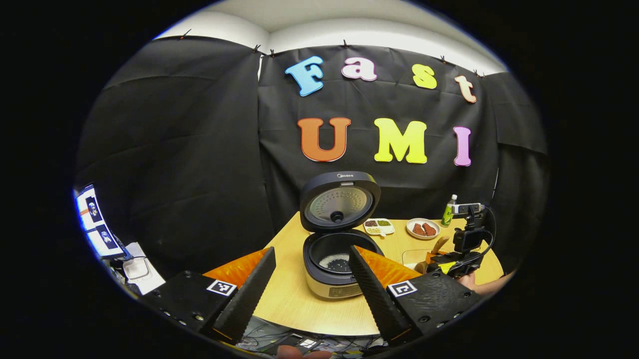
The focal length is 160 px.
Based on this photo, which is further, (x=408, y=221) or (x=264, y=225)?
(x=264, y=225)

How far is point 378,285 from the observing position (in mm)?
73

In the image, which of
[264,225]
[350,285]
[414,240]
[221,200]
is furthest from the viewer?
[264,225]

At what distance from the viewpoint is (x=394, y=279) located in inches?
3.05

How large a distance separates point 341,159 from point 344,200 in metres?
0.526

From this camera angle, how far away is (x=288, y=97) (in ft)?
2.863

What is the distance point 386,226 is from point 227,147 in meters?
0.954

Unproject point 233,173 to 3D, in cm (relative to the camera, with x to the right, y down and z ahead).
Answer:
(-47.0, -4.9, 79.5)

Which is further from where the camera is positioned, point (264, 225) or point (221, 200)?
point (264, 225)

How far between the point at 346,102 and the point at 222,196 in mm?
924

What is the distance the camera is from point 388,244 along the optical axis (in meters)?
0.585

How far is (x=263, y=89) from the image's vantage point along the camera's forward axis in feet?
2.811

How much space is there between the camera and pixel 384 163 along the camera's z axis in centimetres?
86.0

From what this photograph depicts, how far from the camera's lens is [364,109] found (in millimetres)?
811

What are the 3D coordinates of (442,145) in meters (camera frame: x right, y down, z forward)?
(0.747, -0.244, 0.720)

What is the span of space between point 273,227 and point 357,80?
1.258 m

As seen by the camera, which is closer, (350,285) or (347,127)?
(350,285)

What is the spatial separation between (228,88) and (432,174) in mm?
1311

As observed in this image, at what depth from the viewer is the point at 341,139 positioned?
2.900ft

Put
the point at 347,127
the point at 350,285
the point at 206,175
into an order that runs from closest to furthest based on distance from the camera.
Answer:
the point at 350,285 < the point at 206,175 < the point at 347,127

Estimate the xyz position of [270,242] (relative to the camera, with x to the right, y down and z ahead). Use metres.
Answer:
(-0.203, 0.300, 0.615)

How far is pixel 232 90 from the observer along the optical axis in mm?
677

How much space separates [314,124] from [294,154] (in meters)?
0.241
